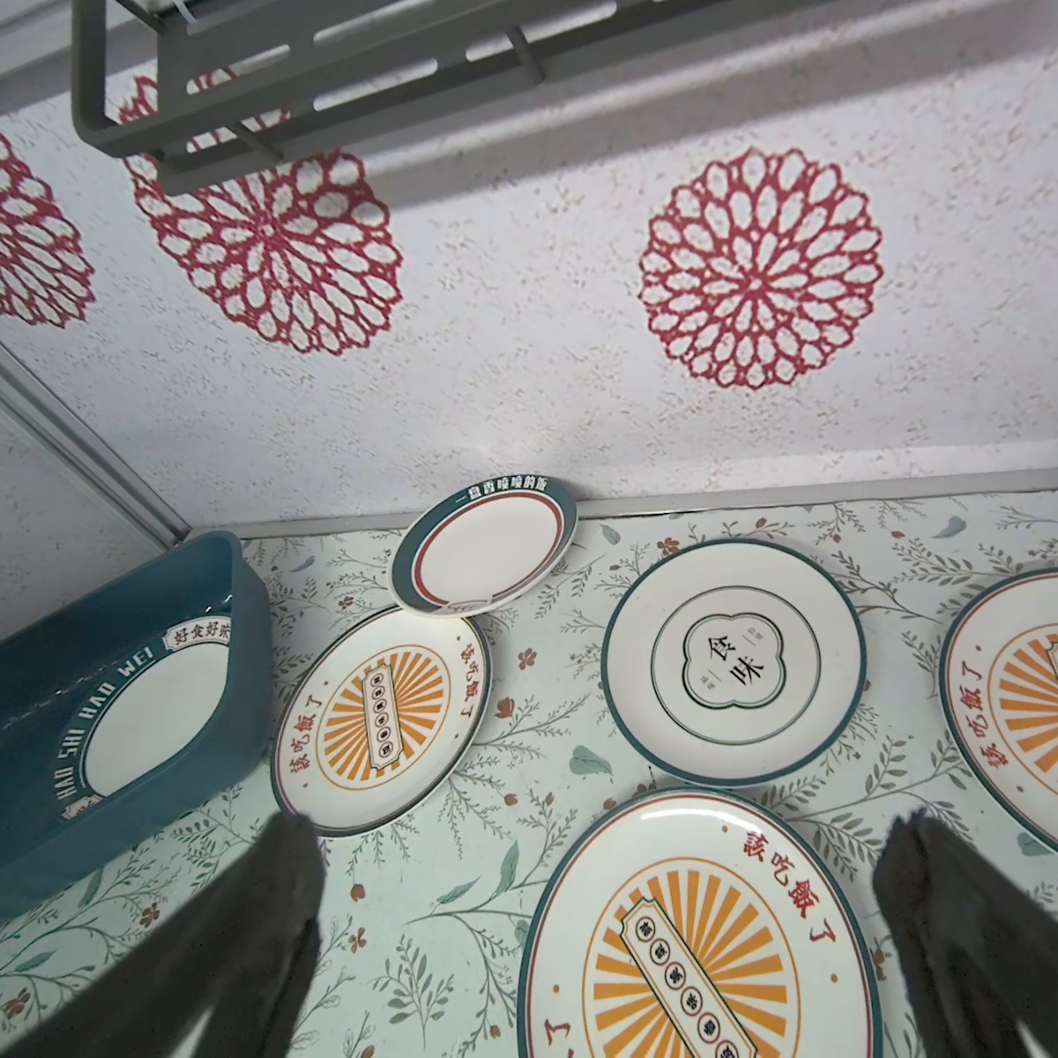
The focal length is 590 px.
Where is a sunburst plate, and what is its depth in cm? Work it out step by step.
Location: (700, 942)
Endpoints: (534, 924), (855, 924)
Size in pixels = 855 - 534 = 321 px
Physical size ~ 17.2 cm
Depth = focal length * physical size / size in pixels = 590 * 17.2 / 321 = 31.6 cm
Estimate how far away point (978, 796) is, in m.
0.333
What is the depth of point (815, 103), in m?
0.348
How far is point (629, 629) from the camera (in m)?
0.448
